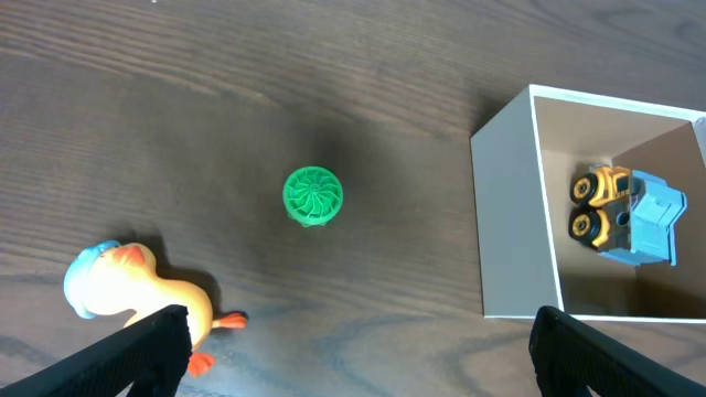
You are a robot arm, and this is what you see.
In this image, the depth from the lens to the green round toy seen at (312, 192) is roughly 0.304 m.
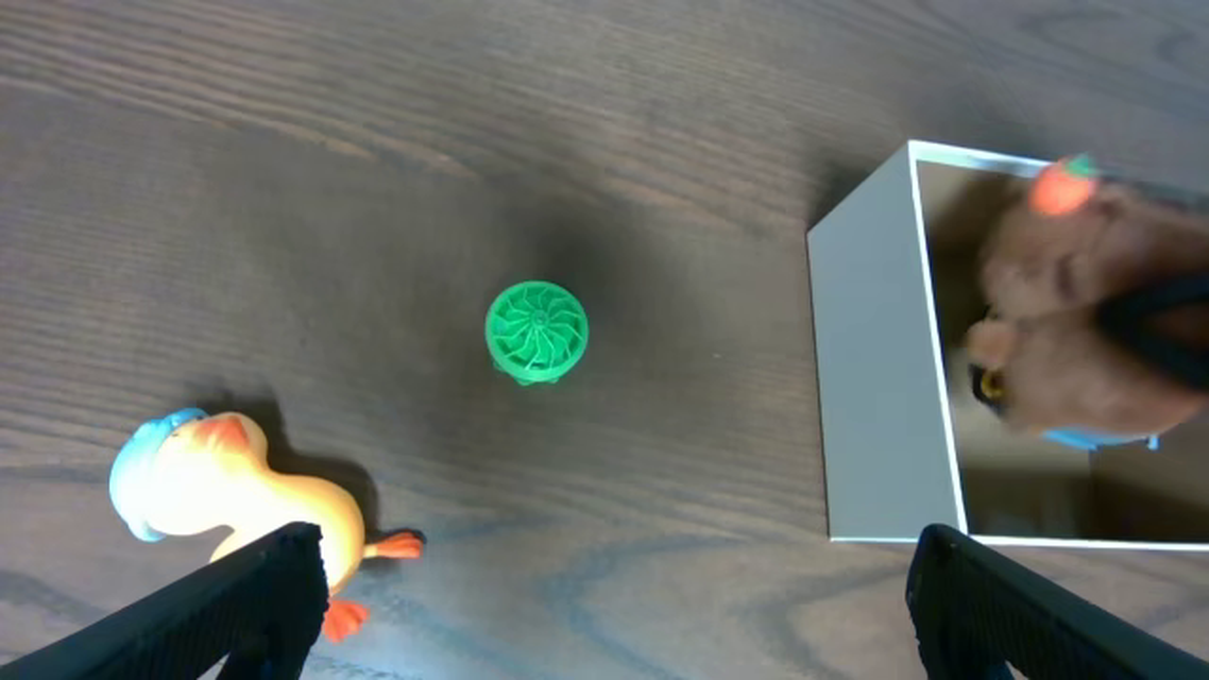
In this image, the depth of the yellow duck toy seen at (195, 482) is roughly 0.242 m.
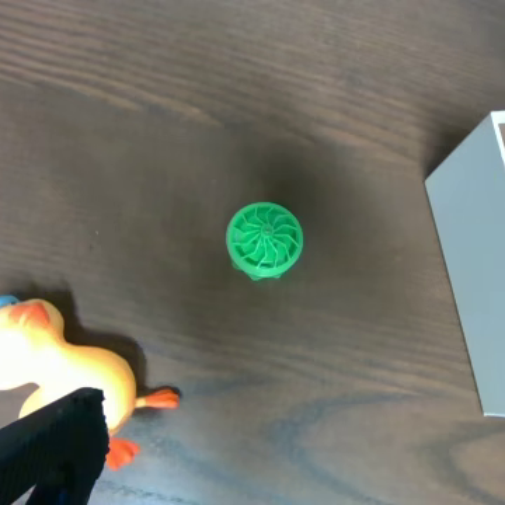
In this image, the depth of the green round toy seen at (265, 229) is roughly 0.304 m.
